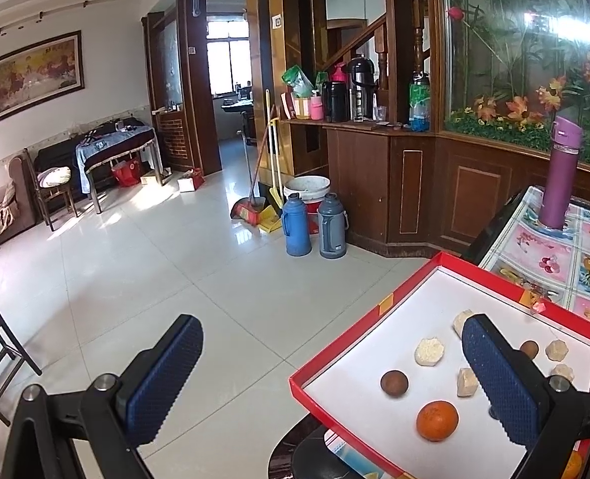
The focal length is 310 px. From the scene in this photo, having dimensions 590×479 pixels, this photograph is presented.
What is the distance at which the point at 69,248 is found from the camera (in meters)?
2.256

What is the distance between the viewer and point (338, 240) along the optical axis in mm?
1731

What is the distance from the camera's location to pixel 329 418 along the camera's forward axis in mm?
208

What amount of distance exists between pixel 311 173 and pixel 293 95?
1.968 ft

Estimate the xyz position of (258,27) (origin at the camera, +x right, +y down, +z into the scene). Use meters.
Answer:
(-0.299, -1.485, 1.795)

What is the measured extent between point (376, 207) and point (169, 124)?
329.1cm

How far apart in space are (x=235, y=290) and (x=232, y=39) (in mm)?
4963

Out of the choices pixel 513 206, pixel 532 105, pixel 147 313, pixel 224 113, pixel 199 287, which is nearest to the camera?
pixel 513 206

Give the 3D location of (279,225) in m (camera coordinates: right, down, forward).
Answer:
(-0.107, -0.097, 2.178)

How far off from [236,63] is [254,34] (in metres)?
3.572

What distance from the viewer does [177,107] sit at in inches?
139.30

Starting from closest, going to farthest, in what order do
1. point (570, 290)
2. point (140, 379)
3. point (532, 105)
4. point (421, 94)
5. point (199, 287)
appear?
point (140, 379) → point (570, 290) → point (532, 105) → point (421, 94) → point (199, 287)

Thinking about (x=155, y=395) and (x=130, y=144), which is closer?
(x=155, y=395)

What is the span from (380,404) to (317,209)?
5.280ft

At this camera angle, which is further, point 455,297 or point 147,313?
point 147,313

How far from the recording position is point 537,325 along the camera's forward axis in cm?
27.0

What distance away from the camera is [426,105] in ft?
4.308

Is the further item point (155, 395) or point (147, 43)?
point (147, 43)

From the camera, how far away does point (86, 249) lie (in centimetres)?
220.2

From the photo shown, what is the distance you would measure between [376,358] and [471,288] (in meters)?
0.168

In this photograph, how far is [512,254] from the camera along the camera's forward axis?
0.397 metres

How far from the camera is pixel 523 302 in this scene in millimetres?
289

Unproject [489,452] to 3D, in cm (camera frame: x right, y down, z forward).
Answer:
(15.0, 17.6, 16.6)
